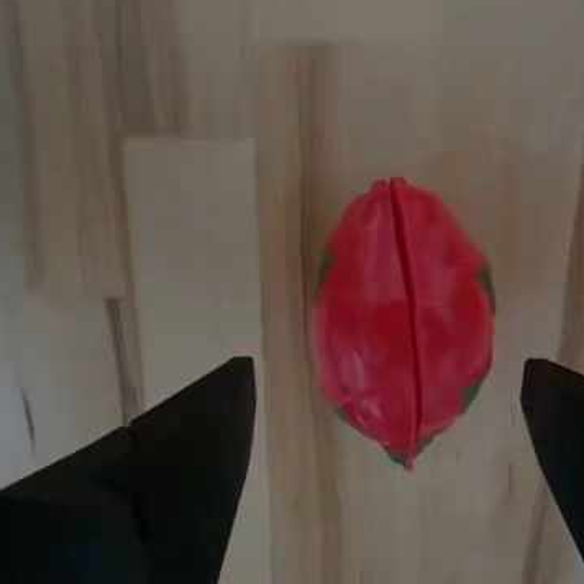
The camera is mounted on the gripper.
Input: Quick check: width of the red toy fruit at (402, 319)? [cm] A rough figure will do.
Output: 5
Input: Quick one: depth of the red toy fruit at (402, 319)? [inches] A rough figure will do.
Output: 5
